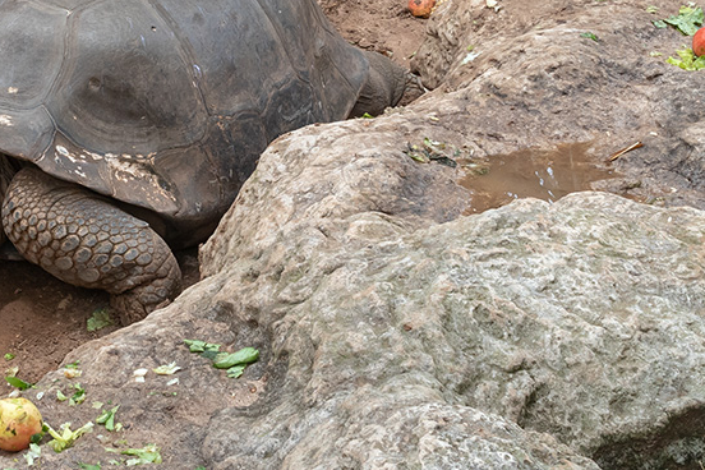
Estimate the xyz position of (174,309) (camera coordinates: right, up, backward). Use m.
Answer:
(-0.54, -0.23, -3.17)

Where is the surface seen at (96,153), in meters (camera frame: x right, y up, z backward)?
(-1.07, 0.34, -4.31)

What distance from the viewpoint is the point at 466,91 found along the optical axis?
4332 millimetres

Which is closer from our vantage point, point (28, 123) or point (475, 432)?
point (475, 432)

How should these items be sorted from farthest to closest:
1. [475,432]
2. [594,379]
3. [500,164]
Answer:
[500,164] > [594,379] > [475,432]

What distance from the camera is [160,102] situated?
4463mm

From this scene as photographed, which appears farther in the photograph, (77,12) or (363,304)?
(77,12)

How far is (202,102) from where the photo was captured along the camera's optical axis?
461cm

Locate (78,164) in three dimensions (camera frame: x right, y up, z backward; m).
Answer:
(-1.13, 0.29, -4.26)

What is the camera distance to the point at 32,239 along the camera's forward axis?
4.26 m

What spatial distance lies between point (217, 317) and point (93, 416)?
552 millimetres

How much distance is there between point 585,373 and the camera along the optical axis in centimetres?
260

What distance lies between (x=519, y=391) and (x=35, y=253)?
247 centimetres

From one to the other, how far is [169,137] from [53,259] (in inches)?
28.5

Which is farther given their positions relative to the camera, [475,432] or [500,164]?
[500,164]

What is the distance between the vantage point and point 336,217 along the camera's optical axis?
3.28 meters

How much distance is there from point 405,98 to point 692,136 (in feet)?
7.78

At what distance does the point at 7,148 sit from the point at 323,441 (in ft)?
7.99

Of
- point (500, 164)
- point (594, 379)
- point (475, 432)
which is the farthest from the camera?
point (500, 164)

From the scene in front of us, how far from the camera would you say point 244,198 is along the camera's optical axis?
3.77 metres

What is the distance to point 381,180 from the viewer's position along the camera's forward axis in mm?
3480

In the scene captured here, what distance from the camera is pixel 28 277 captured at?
4.75m

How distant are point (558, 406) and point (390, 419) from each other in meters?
0.56
